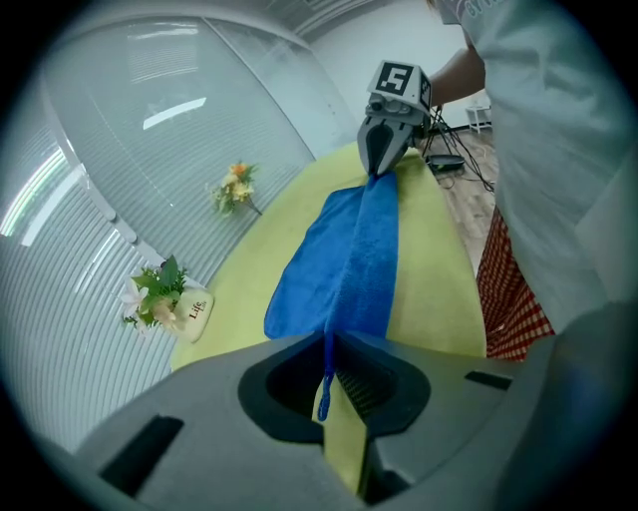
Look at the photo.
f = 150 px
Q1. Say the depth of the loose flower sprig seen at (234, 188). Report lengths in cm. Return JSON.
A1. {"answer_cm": 47.5}

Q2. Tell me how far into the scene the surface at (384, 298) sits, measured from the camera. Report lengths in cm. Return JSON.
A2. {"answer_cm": 12.9}

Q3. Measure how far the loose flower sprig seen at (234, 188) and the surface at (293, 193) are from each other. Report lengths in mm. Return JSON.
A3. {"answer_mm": 221}

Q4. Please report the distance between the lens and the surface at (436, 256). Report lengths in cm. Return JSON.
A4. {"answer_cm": 12.3}

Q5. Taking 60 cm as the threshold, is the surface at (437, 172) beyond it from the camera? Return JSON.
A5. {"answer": true}

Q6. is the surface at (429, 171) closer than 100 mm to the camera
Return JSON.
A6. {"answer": false}

